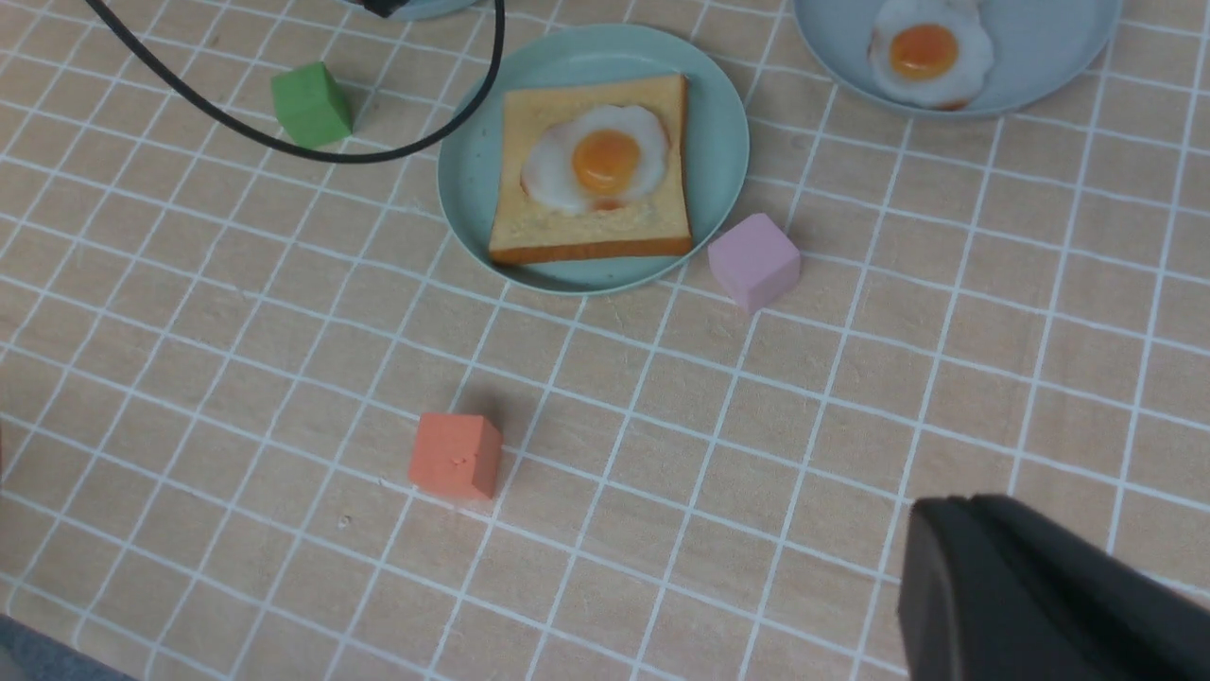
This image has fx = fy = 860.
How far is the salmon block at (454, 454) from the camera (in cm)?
44.0
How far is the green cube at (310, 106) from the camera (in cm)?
52.3
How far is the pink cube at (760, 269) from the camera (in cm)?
46.6
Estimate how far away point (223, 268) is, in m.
0.54
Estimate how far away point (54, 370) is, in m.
0.53
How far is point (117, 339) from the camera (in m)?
0.53
